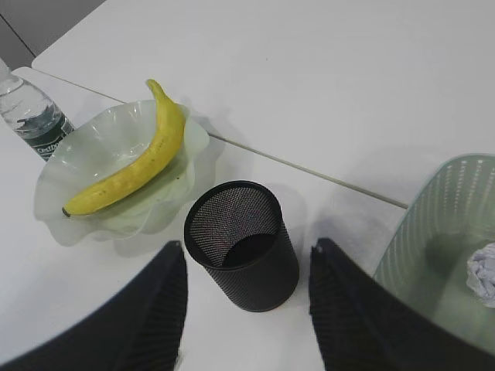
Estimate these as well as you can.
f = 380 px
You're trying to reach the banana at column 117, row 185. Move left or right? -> left
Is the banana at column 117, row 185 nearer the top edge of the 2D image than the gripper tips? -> yes
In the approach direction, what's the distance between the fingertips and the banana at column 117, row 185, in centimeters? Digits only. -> 31.9
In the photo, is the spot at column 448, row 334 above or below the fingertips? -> below
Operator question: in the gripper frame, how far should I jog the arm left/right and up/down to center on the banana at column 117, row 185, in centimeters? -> 15.0 to the left, 13.5 down
